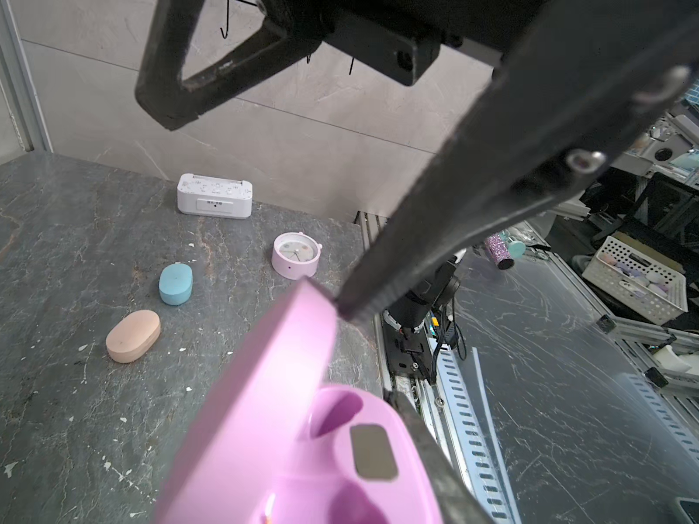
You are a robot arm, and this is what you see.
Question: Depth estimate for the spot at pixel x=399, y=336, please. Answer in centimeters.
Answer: It's about 46.3cm away.

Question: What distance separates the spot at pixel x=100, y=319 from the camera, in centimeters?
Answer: I'd estimate 34.5cm.

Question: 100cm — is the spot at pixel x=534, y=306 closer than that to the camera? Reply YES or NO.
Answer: YES.

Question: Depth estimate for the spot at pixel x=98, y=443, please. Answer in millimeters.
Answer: Looks like 263mm.

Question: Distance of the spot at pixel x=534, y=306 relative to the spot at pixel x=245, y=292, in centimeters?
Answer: Best guess: 59.4cm.

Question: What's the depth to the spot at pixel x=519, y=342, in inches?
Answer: Around 21.9in.

